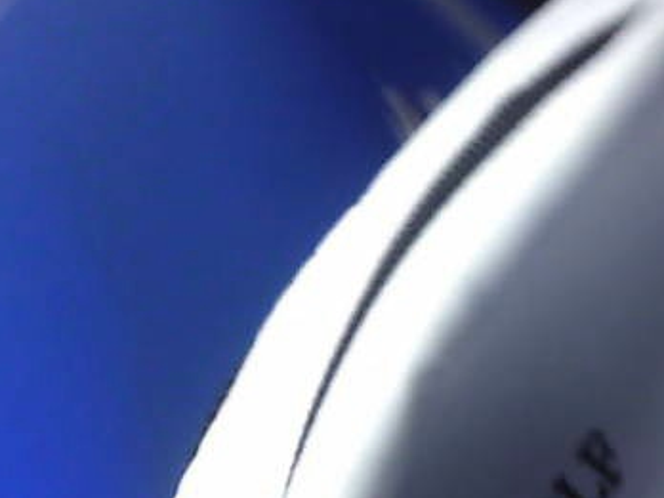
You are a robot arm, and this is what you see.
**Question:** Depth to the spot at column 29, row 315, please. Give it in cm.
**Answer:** 50

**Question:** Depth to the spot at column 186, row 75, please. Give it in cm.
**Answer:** 55

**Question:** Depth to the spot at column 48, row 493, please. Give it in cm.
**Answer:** 49

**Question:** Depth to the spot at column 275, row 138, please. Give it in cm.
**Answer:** 56

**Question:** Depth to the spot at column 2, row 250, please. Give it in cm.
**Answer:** 50

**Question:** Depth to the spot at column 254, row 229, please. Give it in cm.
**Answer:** 55

